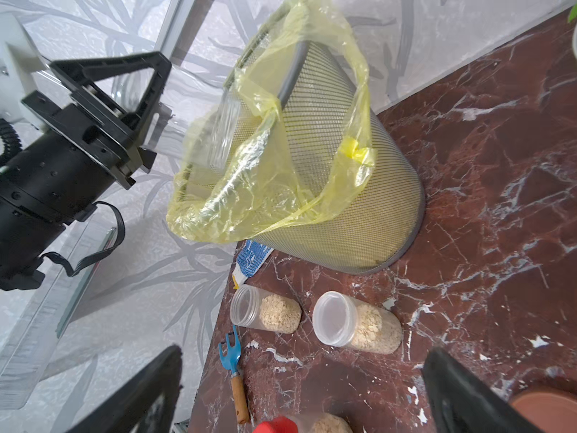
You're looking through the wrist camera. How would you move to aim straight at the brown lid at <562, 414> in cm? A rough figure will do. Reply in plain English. 23 centimeters to the right and 15 centimeters down should do it.
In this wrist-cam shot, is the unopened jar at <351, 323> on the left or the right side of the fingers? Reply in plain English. Should be right.
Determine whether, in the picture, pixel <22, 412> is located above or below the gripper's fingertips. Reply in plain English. Pixel <22, 412> appears below the gripper's fingertips in the picture.
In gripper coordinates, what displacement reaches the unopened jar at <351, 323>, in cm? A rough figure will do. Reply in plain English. The fingertips will meet the unopened jar at <351, 323> after a gripper-frame move of 5 centimeters to the right, 12 centimeters down and 12 centimeters forward.
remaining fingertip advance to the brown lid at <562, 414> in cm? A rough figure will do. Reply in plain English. 6 centimeters forward.
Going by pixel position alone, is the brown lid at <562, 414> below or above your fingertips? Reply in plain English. In the picture, the brown lid at <562, 414> is below the fingertips.
